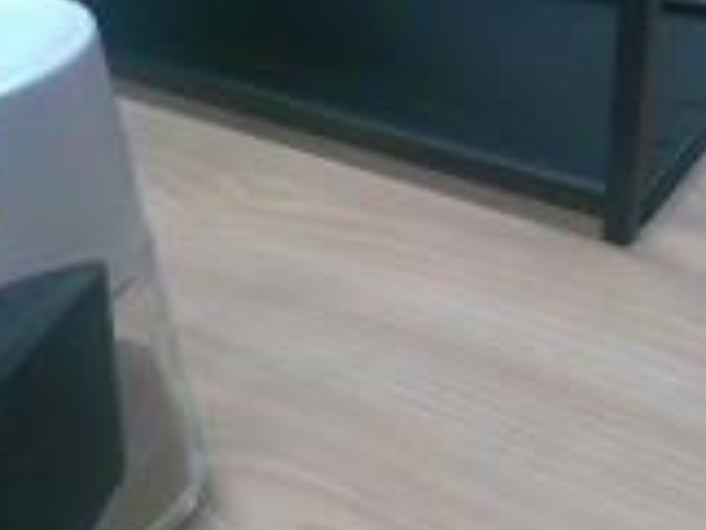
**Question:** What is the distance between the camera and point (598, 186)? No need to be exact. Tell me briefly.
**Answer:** About 14 inches from the camera.

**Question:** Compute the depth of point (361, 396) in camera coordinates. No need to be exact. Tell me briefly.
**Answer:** Depth: 11 inches.

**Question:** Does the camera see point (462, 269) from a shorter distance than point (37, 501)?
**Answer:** No

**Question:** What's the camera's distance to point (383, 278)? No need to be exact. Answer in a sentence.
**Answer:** Point (383, 278) sits about 13 inches away.

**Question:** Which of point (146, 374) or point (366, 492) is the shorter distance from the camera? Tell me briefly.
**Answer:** Should be point (146, 374).

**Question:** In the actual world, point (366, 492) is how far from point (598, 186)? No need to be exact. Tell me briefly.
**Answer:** 6 inches

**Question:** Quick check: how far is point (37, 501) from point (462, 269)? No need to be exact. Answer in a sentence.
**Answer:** They're about 11 inches apart.

